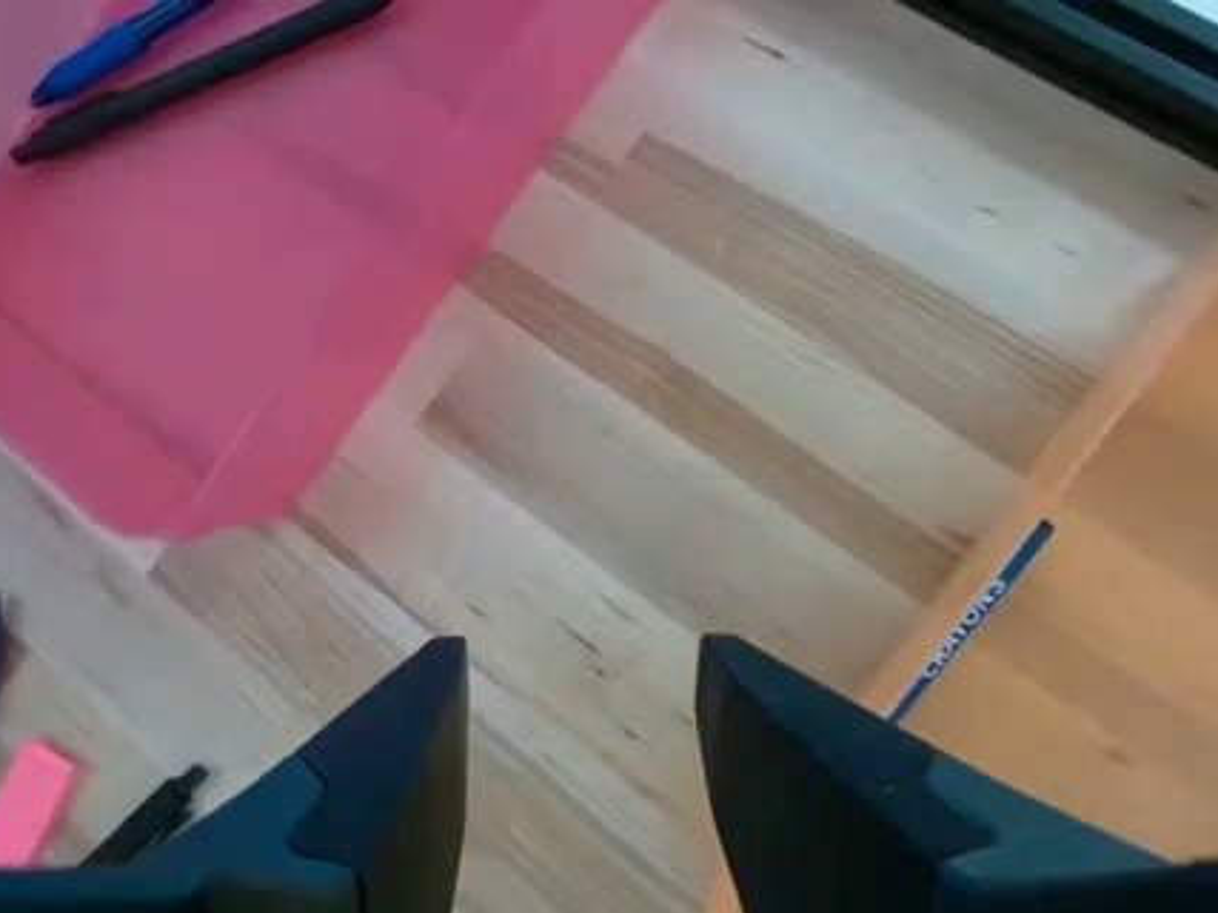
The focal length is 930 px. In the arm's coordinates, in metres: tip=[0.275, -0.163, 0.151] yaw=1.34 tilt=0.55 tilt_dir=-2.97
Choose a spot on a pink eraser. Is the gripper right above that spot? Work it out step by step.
Pink eraser: pixel (27, 808)
Where the gripper would land: (672, 660)
Gap right in the picture: about -0.204 m
Gap up in the picture: about -0.048 m
Picture right, in the arm's axes = (cos(yaw), sin(yaw)) = (cos(1.34), sin(1.34)) = (0.229, 0.973)
Picture up, in the arm's axes = (-sin(yaw), cos(yaw)) = (-0.973, 0.229)
Move = gap right * picture right + gap up * picture up = -0.204 * (0.229, 0.973) + (-0.048) * (-0.973, 0.229) = (0.000, -0.209) m
New position = tip + move = (0.275, -0.163) + (0.000, -0.209) = (0.275, -0.372) m
Distance to move = sqrt(0.000^2 + (-0.209)^2) = 0.209 m
Lined up (within 0.02 m)? 0.209 >= 0.02, so no
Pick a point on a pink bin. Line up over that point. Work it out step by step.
Pink bin: pixel (161, 295)
Where the gripper would land: (672, 660)
Gap right in the picture: about -0.163 m
Gap up in the picture: about 0.119 m
Picture right, in the arm's axes = (cos(yaw), sin(yaw)) = (cos(1.34), sin(1.34)) = (0.229, 0.973)
Picture up, in the arm's axes = (-sin(yaw), cos(yaw)) = (-0.973, 0.229)
Move = gap right * picture right + gap up * picture up = -0.163 * (0.229, 0.973) + 0.119 * (-0.973, 0.229) = (-0.153, -0.131) m
New position = tip + move = (0.275, -0.163) + (-0.153, -0.131) = (0.122, -0.294) m
Distance to move = sqrt((-0.153)^2 + (-0.131)^2) = 0.201 m
Lined up before the move (within 0.02 m)? 0.201 >= 0.02, so no
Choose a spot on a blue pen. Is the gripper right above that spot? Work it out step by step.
Blue pen: pixel (118, 47)
Where the gripper would land: (672, 660)
Gap right in the picture: about -0.178 m
Gap up in the picture: about 0.204 m
Picture right, in the arm's axes = (cos(yaw), sin(yaw)) = (cos(1.34), sin(1.34)) = (0.229, 0.973)
Picture up, in the arm's axes = (-sin(yaw), cos(yaw)) = (-0.973, 0.229)
Move = gap right * picture right + gap up * picture up = -0.178 * (0.229, 0.973) + 0.204 * (-0.973, 0.229) = (-0.239, -0.126) m
New position = tip + move = (0.275, -0.163) + (-0.239, -0.126) = (0.036, -0.289) m
Distance to move = sqrt((-0.239)^2 + (-0.126)^2) = 0.270 m
Lined up (within 0.02 m)? 0.270 >= 0.02, so no
